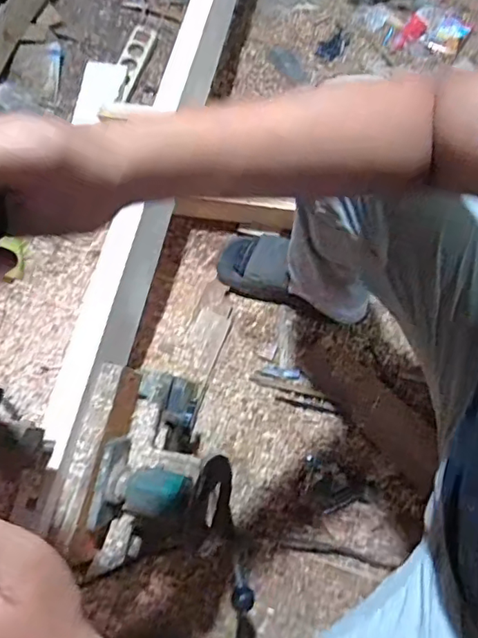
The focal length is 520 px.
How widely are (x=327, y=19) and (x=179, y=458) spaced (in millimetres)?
1053

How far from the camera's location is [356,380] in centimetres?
92.6

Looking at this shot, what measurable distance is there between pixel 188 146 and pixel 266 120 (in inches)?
2.29

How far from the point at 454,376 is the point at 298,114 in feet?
1.10

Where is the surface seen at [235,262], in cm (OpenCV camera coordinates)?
(-0.3, -11.1, 95.7)

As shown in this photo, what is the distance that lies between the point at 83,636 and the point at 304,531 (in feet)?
2.09

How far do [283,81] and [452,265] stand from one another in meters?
0.76

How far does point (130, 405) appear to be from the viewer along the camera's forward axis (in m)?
0.76

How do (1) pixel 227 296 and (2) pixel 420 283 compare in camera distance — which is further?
(1) pixel 227 296

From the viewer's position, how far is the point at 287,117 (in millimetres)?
305

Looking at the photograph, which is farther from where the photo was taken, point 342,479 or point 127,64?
point 127,64

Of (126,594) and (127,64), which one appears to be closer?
(126,594)

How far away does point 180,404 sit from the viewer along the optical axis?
0.85 meters

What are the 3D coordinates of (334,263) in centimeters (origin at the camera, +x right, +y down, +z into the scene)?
(14.5, -8.7, 75.5)

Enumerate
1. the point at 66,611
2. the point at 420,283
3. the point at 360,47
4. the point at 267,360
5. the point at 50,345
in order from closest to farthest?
1. the point at 66,611
2. the point at 420,283
3. the point at 50,345
4. the point at 267,360
5. the point at 360,47

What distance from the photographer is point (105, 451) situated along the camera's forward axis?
70.5cm

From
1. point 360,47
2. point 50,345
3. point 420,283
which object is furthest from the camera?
point 360,47

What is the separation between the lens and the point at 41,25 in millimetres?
1144

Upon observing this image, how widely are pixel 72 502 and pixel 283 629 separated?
0.42m

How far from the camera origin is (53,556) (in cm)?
28.7

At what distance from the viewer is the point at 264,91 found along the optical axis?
1.10m

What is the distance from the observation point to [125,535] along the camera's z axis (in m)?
0.75

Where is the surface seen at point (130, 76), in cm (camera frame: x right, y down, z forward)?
(-24.5, -55.9, 114.4)
